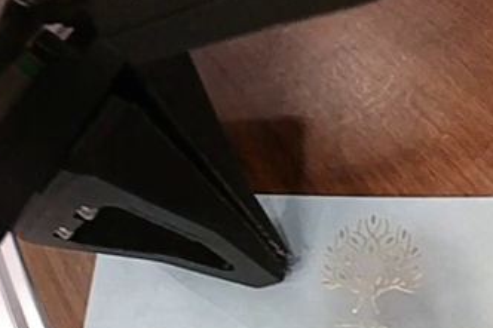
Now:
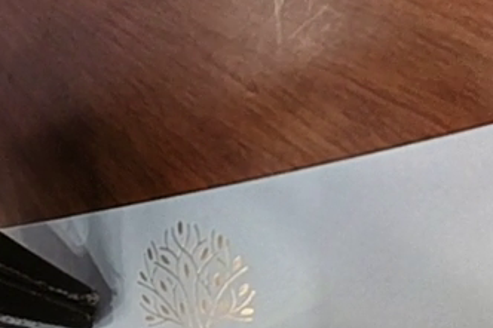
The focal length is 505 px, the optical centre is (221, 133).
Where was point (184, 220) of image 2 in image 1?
[378, 214]
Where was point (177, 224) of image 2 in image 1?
[371, 217]
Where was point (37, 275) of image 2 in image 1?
[265, 230]
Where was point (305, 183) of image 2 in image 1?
[473, 206]
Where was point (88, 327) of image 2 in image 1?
[280, 278]
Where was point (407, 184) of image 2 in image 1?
out of view
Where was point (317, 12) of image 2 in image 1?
out of view
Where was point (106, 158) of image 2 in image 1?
[315, 156]
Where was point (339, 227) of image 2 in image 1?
[489, 239]
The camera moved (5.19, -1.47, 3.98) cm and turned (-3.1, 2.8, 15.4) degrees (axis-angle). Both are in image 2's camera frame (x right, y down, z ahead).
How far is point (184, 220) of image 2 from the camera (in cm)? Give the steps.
Match in image 1: (378, 214)
Lens distortion: too large to triangulate
Depth by eye ≈ 10.9 cm
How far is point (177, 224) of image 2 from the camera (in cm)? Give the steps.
Match in image 1: (371, 217)
Lens distortion: too large to triangulate
Depth by eye ≈ 11.0 cm
